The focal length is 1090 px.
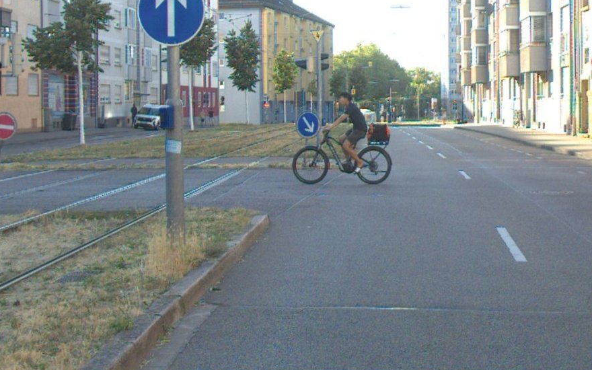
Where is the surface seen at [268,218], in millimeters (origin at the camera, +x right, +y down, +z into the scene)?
(-338, 390, 13684)

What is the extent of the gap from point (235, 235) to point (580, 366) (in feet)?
18.9

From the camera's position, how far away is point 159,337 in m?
7.15

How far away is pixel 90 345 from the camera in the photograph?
6438 millimetres

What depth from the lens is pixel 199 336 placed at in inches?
284

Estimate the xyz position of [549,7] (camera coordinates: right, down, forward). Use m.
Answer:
(12.80, -8.50, 53.61)

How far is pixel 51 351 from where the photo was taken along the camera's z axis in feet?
21.0

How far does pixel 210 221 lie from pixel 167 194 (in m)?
5.44

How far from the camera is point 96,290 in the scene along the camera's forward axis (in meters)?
8.55

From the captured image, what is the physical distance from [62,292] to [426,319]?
9.46 ft

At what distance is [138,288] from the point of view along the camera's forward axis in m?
8.64

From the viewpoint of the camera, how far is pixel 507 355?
267 inches

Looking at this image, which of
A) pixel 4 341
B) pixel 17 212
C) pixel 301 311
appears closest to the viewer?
pixel 4 341

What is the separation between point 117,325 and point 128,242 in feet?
15.6

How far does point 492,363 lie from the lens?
6606 millimetres

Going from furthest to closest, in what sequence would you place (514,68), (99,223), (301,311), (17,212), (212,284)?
(514,68) > (17,212) > (99,223) > (212,284) > (301,311)

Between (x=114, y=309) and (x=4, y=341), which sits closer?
(x=4, y=341)

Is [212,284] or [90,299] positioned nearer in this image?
[90,299]

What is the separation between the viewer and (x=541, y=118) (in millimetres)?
56572

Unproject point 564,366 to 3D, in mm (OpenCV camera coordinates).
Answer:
(1611, 1038, 6470)

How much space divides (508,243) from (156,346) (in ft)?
20.0

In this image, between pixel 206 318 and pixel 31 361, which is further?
pixel 206 318

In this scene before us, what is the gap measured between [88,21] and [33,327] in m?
33.4
